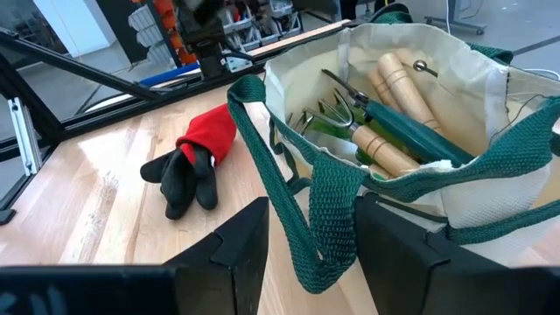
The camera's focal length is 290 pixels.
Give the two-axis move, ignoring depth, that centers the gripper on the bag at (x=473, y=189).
Move the gripper 6.7cm to the right and 0.4cm up.

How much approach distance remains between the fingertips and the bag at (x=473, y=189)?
Something like 0.8cm.

